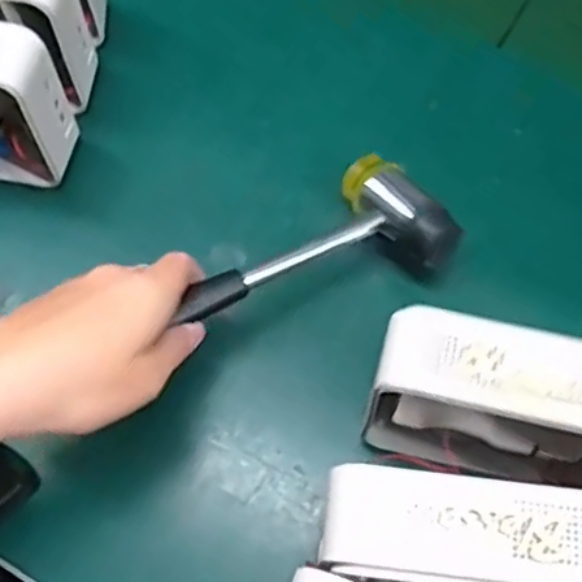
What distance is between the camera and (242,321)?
452 mm

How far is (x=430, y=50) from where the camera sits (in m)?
0.551

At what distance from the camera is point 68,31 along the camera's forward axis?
45.7 cm

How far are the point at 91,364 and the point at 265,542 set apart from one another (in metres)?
0.138

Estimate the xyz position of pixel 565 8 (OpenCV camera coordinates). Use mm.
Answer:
(205, -211, 558)

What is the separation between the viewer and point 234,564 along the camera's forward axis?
15.30 inches

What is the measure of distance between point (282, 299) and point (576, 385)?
0.190m

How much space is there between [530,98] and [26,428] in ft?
1.343

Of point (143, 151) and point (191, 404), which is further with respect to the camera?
point (143, 151)

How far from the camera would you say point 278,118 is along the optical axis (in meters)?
0.514

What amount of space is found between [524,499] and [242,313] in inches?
8.24

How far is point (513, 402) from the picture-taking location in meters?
0.318

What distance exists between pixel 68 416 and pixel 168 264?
0.090m

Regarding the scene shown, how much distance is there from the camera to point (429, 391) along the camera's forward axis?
0.324 meters

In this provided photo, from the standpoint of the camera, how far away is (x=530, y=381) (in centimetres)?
31.9

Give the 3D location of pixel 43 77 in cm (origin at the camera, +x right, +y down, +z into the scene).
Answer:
(-13.7, -11.9, 42.5)

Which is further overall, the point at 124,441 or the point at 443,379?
the point at 124,441

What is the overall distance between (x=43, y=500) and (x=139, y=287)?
147 millimetres

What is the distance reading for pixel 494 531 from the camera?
292mm

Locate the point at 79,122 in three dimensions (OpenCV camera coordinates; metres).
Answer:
(-0.136, -0.109, 0.494)

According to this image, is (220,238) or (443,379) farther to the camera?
(220,238)

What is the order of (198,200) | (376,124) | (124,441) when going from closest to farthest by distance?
(124,441)
(198,200)
(376,124)

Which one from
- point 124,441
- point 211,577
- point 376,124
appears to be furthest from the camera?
point 376,124
